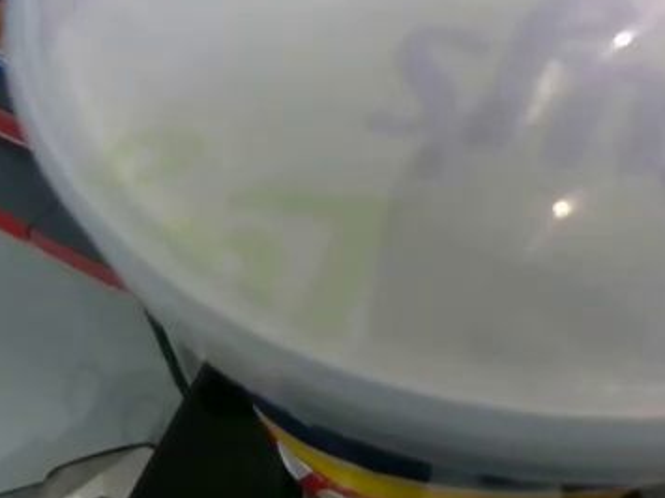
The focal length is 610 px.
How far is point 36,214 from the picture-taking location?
4.302 feet

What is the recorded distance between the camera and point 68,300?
1314 millimetres

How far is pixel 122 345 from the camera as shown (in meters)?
1.258

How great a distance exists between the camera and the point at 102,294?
1307mm

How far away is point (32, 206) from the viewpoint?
1.318m

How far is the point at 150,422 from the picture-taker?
3.904ft

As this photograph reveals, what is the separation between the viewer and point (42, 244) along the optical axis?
130.0 centimetres
